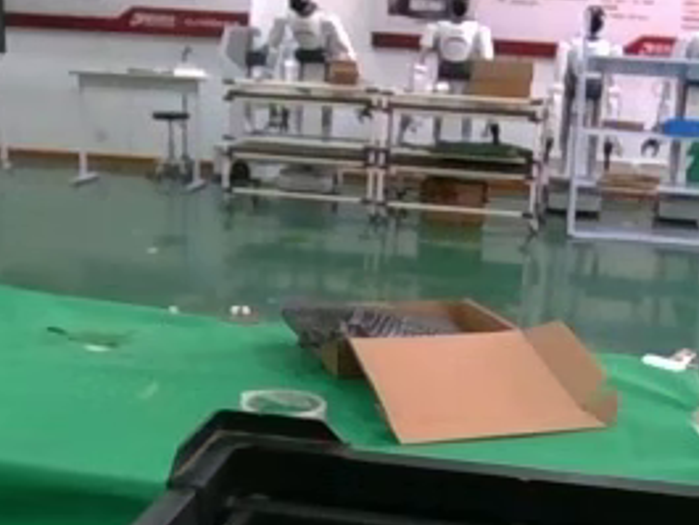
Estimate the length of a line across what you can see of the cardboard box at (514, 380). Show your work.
Actual size ≈ 26.5 cm
Edge pixels: (377, 392), (603, 373)
Apparent size = √((603 − 377)² + (392 − 373)²) = 227 px
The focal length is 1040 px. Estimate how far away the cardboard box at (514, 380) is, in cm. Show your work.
Depth = focal length × actual size ÷ apparent size = 1040 × 26.5 ÷ 227 = 121.4 cm
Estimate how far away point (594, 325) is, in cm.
461.4
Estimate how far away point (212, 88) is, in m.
7.01
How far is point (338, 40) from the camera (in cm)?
661.0
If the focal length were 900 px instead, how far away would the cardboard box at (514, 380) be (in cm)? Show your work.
Depth = focal length × actual size ÷ apparent size = 900 × 26.5 ÷ 227 = 105.1 cm
